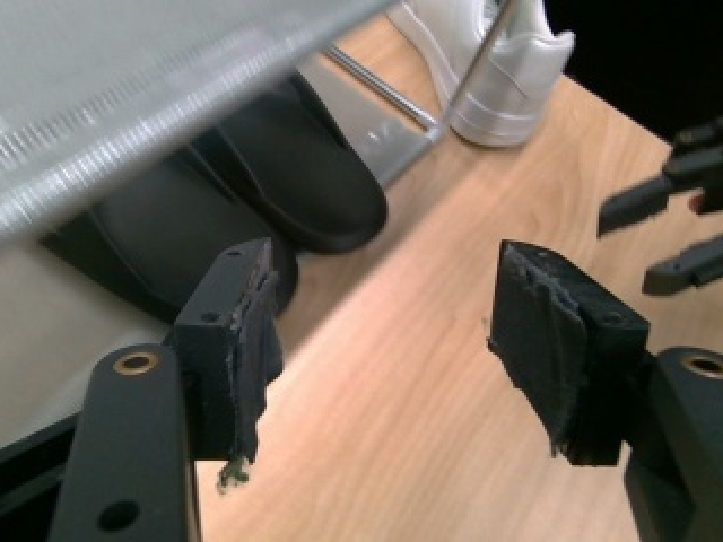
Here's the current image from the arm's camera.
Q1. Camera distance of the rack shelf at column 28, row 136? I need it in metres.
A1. 0.12 metres

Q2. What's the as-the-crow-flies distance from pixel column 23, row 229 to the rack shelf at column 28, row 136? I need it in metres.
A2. 0.03 metres

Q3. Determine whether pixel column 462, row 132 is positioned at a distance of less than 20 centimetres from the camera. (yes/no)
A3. no

